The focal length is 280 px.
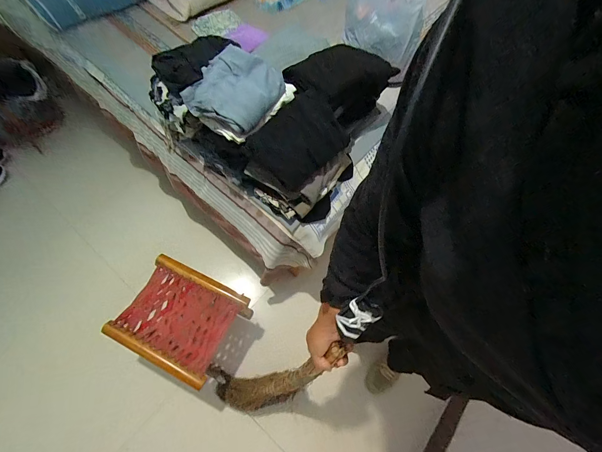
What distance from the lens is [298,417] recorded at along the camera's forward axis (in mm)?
1011

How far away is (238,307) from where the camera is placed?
0.859 m

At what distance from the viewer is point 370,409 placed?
1.042 metres

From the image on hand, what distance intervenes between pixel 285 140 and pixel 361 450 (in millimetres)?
1085

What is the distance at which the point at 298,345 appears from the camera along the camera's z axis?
112.8 cm

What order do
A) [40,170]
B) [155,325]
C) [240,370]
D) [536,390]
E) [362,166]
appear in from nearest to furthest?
[536,390] → [155,325] → [362,166] → [240,370] → [40,170]

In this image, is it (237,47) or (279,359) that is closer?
(237,47)

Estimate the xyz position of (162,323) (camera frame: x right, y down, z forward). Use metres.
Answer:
(-0.407, 0.285, 0.826)

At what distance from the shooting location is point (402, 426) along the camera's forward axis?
1029 mm

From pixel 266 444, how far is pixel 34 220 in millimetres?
1584

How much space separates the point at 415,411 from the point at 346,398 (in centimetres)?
25.8

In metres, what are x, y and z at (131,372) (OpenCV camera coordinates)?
(-0.726, 0.628, 1.207)

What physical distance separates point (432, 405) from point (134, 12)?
1.858m

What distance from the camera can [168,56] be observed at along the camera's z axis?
765 millimetres

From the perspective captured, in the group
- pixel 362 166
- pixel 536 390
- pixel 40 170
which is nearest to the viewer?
pixel 536 390

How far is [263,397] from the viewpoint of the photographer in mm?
860

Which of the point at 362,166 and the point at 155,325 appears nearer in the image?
the point at 155,325

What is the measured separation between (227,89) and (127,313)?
67.9 cm

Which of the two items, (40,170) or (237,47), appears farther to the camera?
(40,170)

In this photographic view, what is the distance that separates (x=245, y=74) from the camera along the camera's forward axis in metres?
0.724

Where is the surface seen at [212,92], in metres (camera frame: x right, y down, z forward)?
(-0.221, -0.330, 0.698)

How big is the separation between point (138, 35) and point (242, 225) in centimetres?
87.9

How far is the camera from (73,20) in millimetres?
1051
